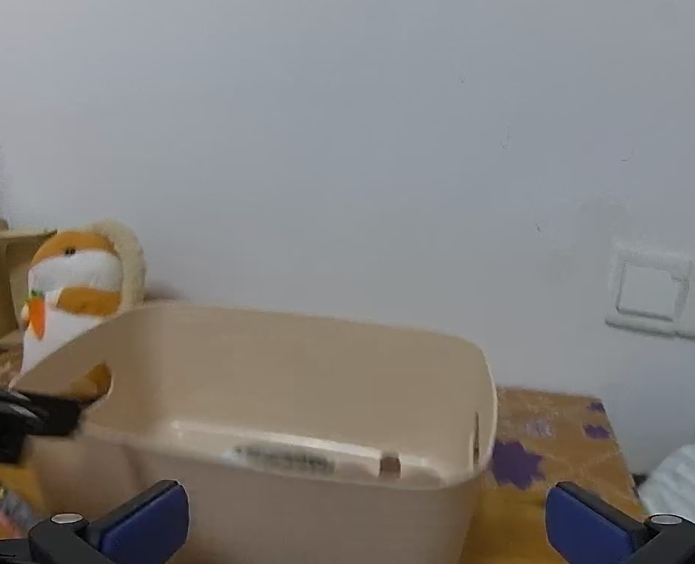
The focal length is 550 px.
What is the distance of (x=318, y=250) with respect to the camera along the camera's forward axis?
0.611 metres

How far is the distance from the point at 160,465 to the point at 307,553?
88 mm

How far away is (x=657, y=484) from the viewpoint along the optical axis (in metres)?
0.439

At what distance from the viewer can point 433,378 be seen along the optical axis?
42.8cm

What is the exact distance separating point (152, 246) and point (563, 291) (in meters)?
0.473

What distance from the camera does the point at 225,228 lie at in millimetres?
625

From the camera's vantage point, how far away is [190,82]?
1.929 ft

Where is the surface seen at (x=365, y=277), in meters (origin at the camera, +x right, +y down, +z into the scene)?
(0.019, -0.005, 0.609)

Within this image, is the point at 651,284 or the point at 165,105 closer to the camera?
the point at 651,284

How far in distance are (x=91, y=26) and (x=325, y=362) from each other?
507mm

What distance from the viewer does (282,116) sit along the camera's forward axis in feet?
1.902

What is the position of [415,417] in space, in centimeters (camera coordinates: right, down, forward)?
(5.4, 10.8, 43.9)

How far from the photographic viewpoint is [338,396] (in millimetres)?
454

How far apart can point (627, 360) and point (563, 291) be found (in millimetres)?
114

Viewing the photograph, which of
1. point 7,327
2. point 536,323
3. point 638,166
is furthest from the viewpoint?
point 7,327

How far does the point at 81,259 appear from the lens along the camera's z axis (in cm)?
50.9

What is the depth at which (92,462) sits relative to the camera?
276 millimetres

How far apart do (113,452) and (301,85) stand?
0.427 m

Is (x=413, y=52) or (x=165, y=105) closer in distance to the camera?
(x=413, y=52)

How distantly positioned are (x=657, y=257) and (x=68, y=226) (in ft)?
2.311

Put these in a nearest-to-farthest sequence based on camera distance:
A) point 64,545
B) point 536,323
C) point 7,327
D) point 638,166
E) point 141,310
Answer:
point 64,545, point 141,310, point 638,166, point 536,323, point 7,327

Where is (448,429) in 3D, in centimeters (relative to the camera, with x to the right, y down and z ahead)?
(7.9, 11.6, 42.6)
